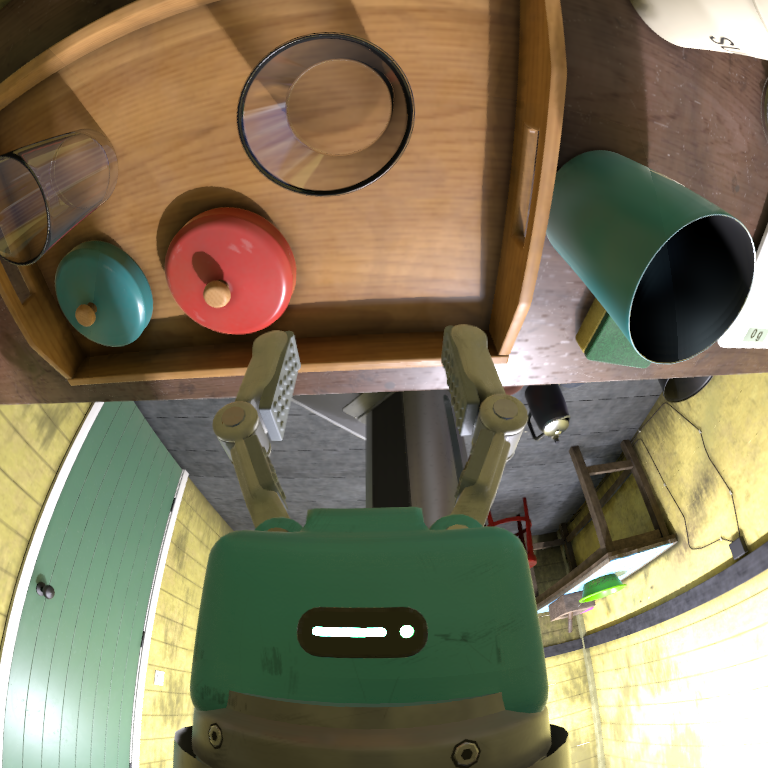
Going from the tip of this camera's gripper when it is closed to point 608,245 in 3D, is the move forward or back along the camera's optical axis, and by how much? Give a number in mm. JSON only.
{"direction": "forward", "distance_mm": 58}

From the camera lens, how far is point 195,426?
5.670ft

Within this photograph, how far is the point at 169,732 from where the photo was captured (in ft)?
3.819

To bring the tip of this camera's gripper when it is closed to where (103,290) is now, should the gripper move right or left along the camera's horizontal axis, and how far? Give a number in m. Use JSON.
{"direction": "left", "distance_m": 0.238}

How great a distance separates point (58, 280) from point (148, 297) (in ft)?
0.321

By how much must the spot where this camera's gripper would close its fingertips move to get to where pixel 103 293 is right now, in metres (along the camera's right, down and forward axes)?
(-0.239, -0.071, 0.136)

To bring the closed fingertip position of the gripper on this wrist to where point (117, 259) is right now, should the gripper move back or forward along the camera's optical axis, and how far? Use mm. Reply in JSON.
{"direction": "forward", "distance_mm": 127}

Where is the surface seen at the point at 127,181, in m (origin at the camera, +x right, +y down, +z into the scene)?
(-0.200, -0.158, 0.215)

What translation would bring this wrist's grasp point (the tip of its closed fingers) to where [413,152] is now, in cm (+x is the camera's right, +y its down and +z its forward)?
(2.5, -15.0, 10.3)

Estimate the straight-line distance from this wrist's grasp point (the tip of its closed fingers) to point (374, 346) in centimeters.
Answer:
20.4

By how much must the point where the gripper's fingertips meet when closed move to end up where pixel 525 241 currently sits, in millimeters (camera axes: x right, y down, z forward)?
(99, -87, 105)

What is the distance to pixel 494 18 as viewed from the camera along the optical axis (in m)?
0.150

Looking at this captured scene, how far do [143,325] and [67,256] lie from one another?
101mm

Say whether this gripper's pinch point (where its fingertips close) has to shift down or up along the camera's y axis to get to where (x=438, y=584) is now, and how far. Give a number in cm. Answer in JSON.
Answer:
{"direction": "down", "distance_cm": 3.9}

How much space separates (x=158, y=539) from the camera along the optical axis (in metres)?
1.642

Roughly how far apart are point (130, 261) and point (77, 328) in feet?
0.334

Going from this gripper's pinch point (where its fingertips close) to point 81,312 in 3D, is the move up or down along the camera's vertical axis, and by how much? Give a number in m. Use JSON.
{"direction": "up", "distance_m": 0.054}

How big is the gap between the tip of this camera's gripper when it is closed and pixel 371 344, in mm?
206

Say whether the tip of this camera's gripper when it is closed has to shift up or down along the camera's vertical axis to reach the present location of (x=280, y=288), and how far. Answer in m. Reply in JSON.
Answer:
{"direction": "up", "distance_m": 0.065}

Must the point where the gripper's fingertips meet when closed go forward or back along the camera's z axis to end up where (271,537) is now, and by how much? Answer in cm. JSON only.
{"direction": "back", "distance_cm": 6.1}
